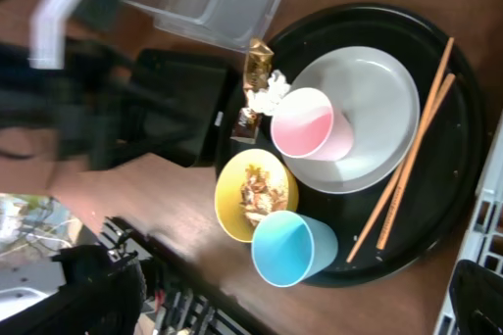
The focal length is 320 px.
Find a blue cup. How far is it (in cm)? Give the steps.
Pixel: (294, 241)
Edge pixels: (254, 264), (326, 225)
Size in pixels = sqrt((326 - 254)**2 + (264 - 225)**2) = 82 px
Real size ~ 9.1 cm
Depth = focal length * real size / size in pixels = 320 * 9.1 / 82 = 35.5 cm
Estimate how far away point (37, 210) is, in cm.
216.6
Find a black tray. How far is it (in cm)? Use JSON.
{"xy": [379, 26], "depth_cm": 41.0}
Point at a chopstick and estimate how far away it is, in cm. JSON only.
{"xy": [434, 91], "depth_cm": 34.2}
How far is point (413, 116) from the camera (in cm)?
36.6
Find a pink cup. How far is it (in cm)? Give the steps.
Pixel: (310, 127)
Edge pixels: (271, 124), (348, 124)
Size in pixels = 348 - 271 = 77 px
Real size ~ 8.8 cm
Depth = focal length * real size / size in pixels = 320 * 8.8 / 77 = 36.6 cm
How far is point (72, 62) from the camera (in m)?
0.211
